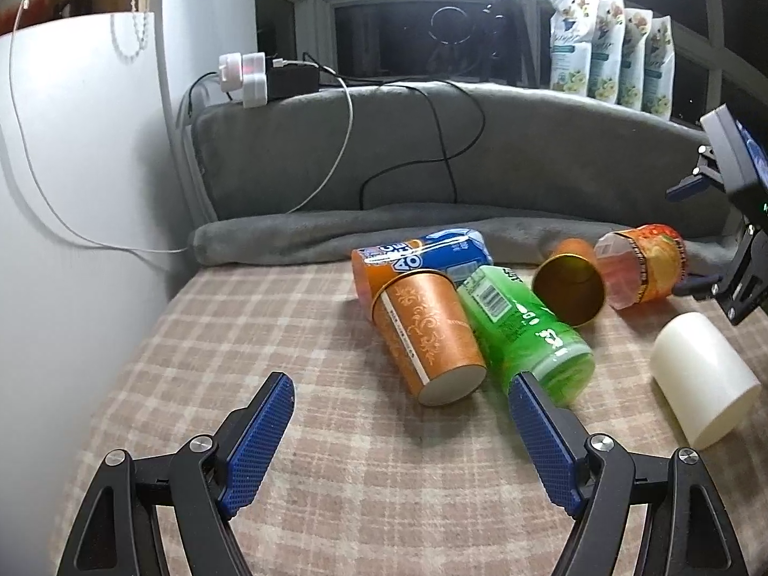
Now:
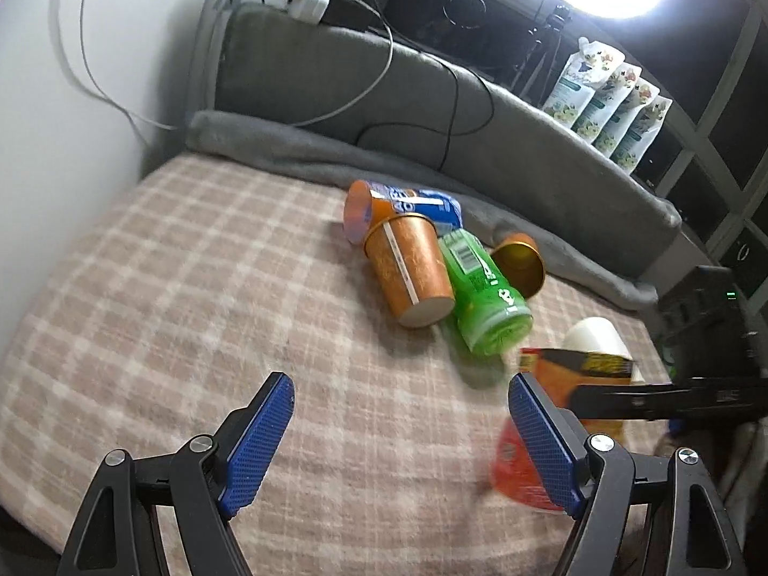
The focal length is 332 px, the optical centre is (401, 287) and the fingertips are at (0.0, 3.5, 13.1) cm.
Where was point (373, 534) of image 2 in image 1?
out of view
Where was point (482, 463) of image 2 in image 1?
[542, 558]
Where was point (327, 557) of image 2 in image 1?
out of view
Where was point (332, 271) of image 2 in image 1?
[347, 360]
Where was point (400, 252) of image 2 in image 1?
[402, 324]
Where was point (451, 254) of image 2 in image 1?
[474, 301]
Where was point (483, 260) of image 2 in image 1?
[515, 297]
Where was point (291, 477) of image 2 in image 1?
out of view
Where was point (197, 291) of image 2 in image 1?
[209, 413]
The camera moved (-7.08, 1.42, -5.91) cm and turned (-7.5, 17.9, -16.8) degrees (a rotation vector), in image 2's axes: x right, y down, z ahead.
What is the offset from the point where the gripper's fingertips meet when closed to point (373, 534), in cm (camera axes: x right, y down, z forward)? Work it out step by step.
Same point in image 1: out of view, so can't triangulate
Depth ≈ 15.7 cm
Right of the camera ≈ -1.7 cm
Down from the camera ≈ 14.7 cm
Offset = (right, down, depth) - fingertips = (-1.7, 14.7, 15.7) - (0.0, 3.5, 13.1) = (-1.7, 11.2, 2.6) cm
Is that point where the fingertips would close? no
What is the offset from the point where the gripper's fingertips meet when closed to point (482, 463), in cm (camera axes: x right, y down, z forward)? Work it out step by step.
Same point in image 1: (542, 558)
Lens distortion: large, but it has little effect on this depth
Without the rotation = (542, 558) rotated by (7.5, -17.9, 16.8) degrees = (359, 494)
Parallax in x = 359 - 482 = -123 px
Pixels from centre = 359 - 401 = -42 px
Depth = (focal length * move right - pixels from centre * move ahead) / parallax = (332 * (-7.08) - (-42) * (-5.91)) / (-123) = (-2350.56 - 248.22) / (-123) = -2598.78 / (-123) = 21.1 cm
Right of the camera ≈ 5.8 cm
Down from the camera ≈ 12.7 cm
Offset = (right, down, depth) - fingertips = (5.8, 12.7, 21.1) - (0.0, 3.5, 13.1) = (5.8, 9.2, 8.0) cm
Is that point where the fingertips would close? no
